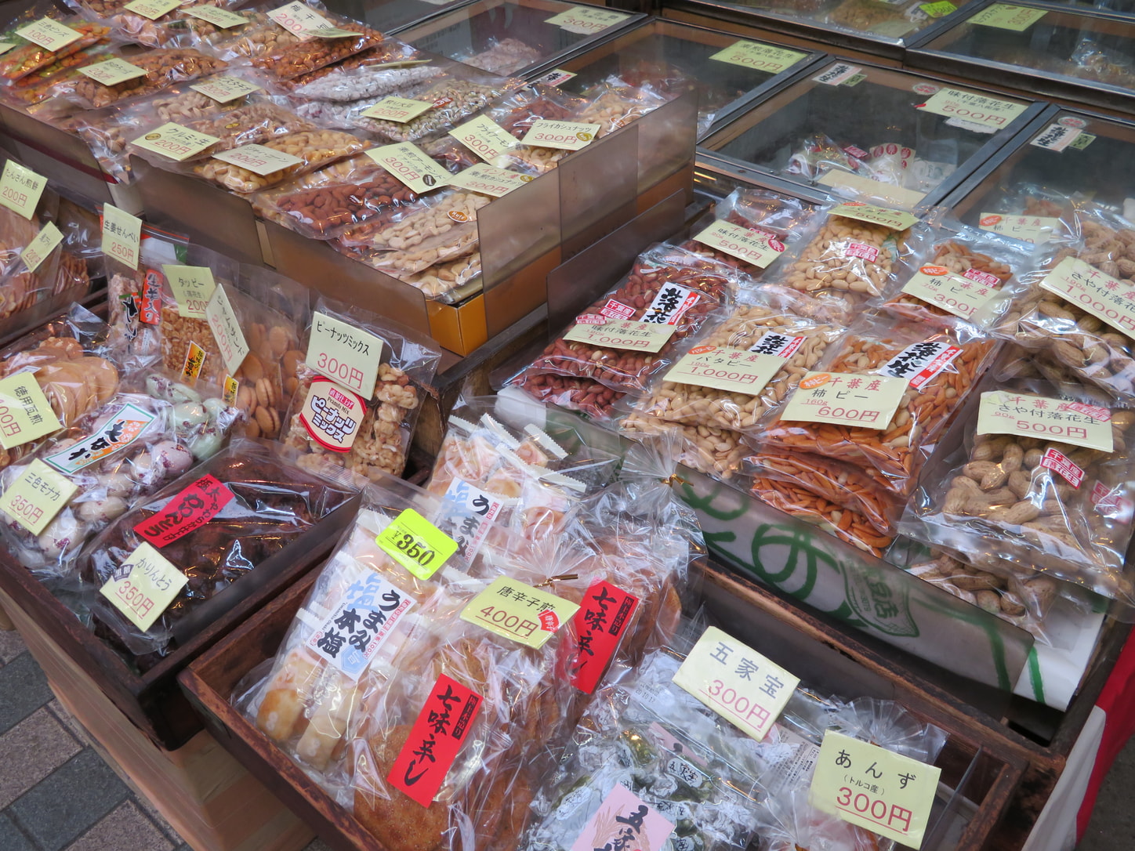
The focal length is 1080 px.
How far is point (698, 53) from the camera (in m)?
1.271
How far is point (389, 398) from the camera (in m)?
0.809
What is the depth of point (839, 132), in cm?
116.1
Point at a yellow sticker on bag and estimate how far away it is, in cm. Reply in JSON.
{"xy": [736, 682], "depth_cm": 64.8}
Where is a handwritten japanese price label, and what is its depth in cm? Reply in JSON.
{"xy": [1043, 420], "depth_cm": 69.0}
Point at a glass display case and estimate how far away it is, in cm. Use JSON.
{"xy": [872, 132], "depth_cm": 115.1}
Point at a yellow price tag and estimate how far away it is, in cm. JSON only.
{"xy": [417, 544], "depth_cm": 68.6}
